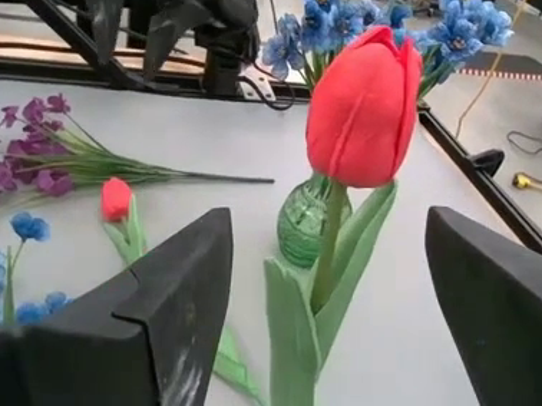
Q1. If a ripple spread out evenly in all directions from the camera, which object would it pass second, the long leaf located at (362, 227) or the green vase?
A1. the green vase

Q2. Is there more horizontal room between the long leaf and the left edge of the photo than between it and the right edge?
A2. yes

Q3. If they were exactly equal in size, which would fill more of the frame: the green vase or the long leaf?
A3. the long leaf

